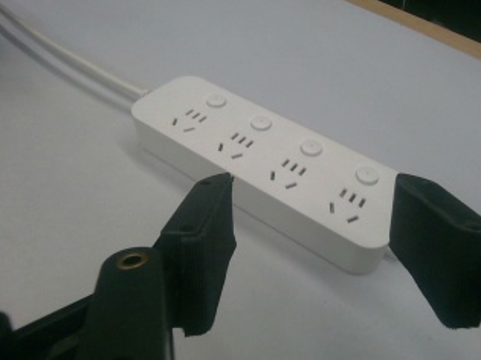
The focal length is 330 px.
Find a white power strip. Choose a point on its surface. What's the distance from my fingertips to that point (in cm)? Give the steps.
Where the fingertips would meet: at (301, 202), depth ≈ 11.2 cm
White power strip: at (310, 186), depth ≈ 20.3 cm
Ahead = object depth − fingertip depth = 20.3 − 11.2 = 9.1 cm
Right of the fingertips ≈ 1.3 cm
Down from the fingertips ≈ -0.3 cm
Straight-line distance = √(ahead² + right² + down²) = √(9.1² + 1.3² + (-0.3)²) = 9.2 cm
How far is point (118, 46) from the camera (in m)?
0.351
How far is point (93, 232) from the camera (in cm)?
20.6
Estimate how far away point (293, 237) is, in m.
0.209
